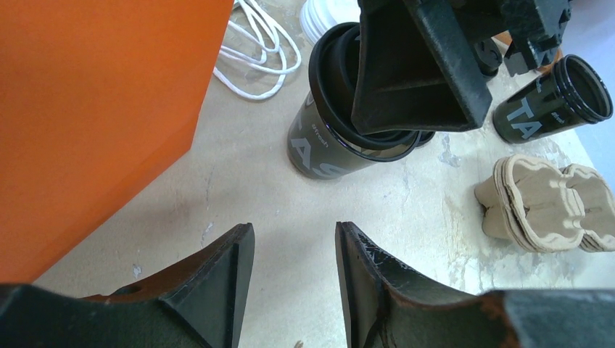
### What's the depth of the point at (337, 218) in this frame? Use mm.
Measured from the camera, the point at (337, 218) is 283 mm away.

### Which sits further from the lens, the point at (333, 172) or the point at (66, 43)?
Measured from the camera, the farther of the point at (66, 43) and the point at (333, 172) is the point at (333, 172).

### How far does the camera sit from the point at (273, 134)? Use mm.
The point at (273, 134) is at a depth of 283 mm.

